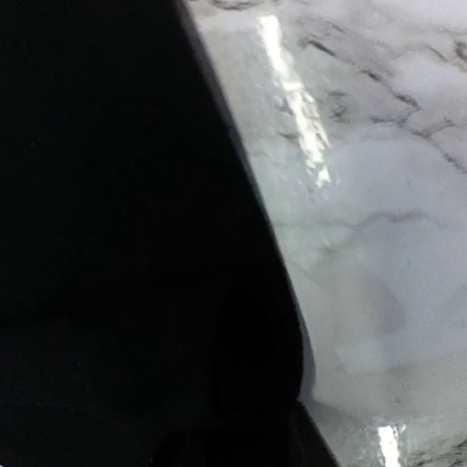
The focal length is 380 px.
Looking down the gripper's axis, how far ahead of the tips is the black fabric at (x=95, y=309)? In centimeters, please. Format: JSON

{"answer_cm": 2.1}

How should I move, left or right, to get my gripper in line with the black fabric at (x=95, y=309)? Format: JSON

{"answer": "left"}

